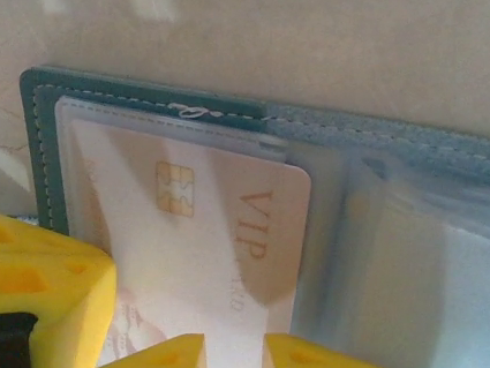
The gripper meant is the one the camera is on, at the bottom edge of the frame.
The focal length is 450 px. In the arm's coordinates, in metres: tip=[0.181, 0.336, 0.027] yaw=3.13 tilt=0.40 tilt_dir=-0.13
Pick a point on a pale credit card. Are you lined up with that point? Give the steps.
Pale credit card: pixel (202, 224)
Spot straight below the gripper: (247, 331)
Error right in the picture ≈ -0.010 m
Error up in the picture ≈ 0.025 m
Picture right, in the arm's axes = (cos(yaw), sin(yaw)) = (cos(3.13), sin(3.13)) = (-1.000, 0.012)
Picture up, in the arm's axes = (-sin(yaw), cos(yaw)) = (-0.012, -1.000)
Move = error right · picture right + error up · picture up = -0.010 · (-1.000, 0.012) + 0.025 · (-0.012, -1.000) = (0.010, -0.025) m
Target = tip + move = (0.181, 0.336) + (0.010, -0.025) = (0.191, 0.311) m
Length of the move = √(0.010² + (-0.025)²) = 0.027 m
Lined up (within 0.02 m)? 0.027 ≥ 0.02, so no
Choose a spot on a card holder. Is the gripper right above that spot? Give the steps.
Card holder: pixel (451, 265)
Spot straight below the gripper: (247, 331)
Error right in the picture ≈ 0.036 m
Error up in the picture ≈ 0.029 m
Picture right, in the arm's axes = (cos(yaw), sin(yaw)) = (cos(3.13), sin(3.13)) = (-1.000, 0.012)
Picture up, in the arm's axes = (-sin(yaw), cos(yaw)) = (-0.012, -1.000)
Move = error right · picture right + error up · picture up = 0.036 · (-1.000, 0.012) + 0.029 · (-0.012, -1.000) = (-0.036, -0.029) m
Target = tip + move = (0.181, 0.336) + (-0.036, -0.029) = (0.145, 0.307) m
Length of the move = √((-0.036)² + (-0.029)²) = 0.046 m
Lined up (within 0.02 m)? 0.046 ≥ 0.02, so no
